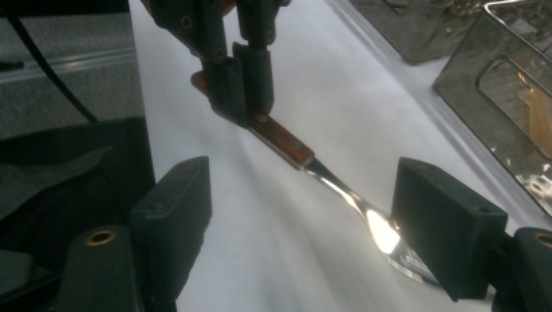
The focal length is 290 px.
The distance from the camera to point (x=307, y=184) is 0.203 m.
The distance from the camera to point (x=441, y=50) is 0.281 m.
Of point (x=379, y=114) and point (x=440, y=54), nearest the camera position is point (x=379, y=114).
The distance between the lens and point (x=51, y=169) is 0.285 m.
